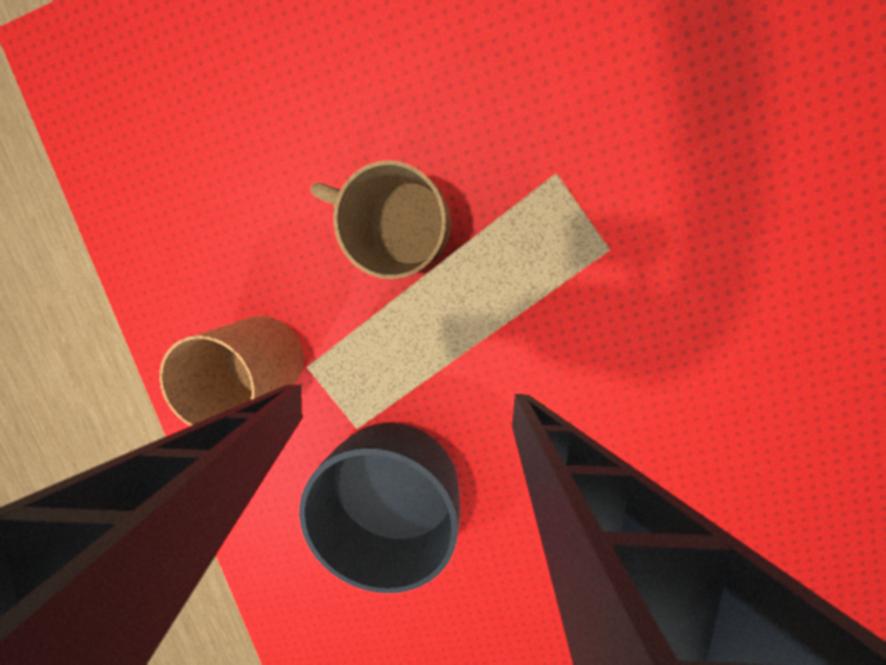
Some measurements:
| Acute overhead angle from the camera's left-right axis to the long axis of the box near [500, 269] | 38 deg |
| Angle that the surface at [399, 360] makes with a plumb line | 90 deg |
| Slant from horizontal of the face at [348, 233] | 89 deg |
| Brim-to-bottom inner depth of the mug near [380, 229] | 66 mm |
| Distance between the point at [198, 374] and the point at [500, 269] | 261 mm |
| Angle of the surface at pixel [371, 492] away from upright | 90 deg |
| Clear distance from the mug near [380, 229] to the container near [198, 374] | 102 mm |
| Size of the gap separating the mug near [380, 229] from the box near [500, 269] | 5 mm |
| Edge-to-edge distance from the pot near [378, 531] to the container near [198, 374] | 63 mm |
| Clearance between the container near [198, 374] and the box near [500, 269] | 50 mm |
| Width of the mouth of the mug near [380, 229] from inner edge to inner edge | 69 mm |
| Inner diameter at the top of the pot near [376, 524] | 118 mm |
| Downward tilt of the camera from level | 76 deg |
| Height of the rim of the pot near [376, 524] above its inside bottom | 54 mm |
